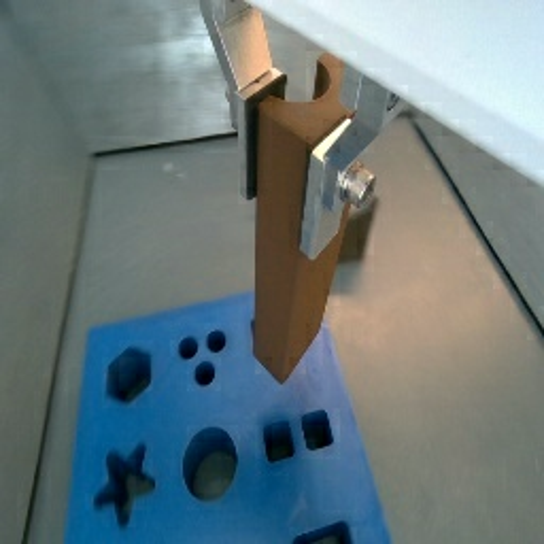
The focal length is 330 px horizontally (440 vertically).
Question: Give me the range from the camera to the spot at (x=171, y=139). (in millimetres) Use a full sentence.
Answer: From where the picture was taken, the spot at (x=171, y=139) is about 545 millimetres away.

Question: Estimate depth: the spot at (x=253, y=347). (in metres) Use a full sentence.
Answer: The range from the camera to the spot at (x=253, y=347) is 0.234 metres.

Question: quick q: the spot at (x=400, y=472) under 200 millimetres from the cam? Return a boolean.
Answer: False

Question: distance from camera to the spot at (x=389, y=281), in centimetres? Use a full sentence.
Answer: The depth of the spot at (x=389, y=281) is 40.9 centimetres.

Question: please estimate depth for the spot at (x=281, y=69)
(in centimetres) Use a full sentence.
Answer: The distance between the lens and the spot at (x=281, y=69) is 53.9 centimetres.

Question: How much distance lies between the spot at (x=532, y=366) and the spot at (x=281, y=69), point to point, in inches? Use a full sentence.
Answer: Taking depth into account, the spot at (x=532, y=366) and the spot at (x=281, y=69) are 17.9 inches apart.

